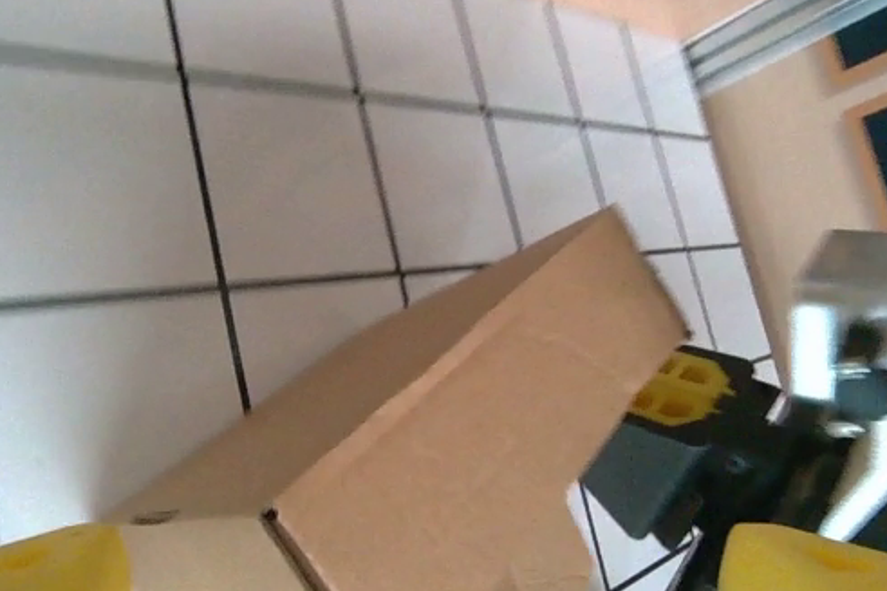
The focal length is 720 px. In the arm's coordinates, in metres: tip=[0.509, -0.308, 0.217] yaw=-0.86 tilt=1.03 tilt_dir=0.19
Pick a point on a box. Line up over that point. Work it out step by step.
Box: pixel (369, 546)
Where the gripper would land: (33, 569)
Offset right in the picture ≈ 0.030 m
Offset up in the picture ≈ 0.004 m
Picture right, in the arm's axes = (cos(yaw), sin(yaw)) = (cos(-0.86), sin(-0.86)) = (0.652, -0.758)
Picture up, in the arm's axes = (-sin(yaw), cos(yaw)) = (0.758, 0.652)
Move = offset right * picture right + offset up * picture up = 0.030 * (0.652, -0.758) + 0.004 * (0.758, 0.652) = (0.023, -0.020) m
Goal = tip + move = (0.509, -0.308) + (0.023, -0.020) = (0.532, -0.328) m
Length of the move = sqrt(0.023^2 + (-0.020)^2) = 0.030 m
Lined up to begin with (within 0.02 m)? 0.030 >= 0.02, so no
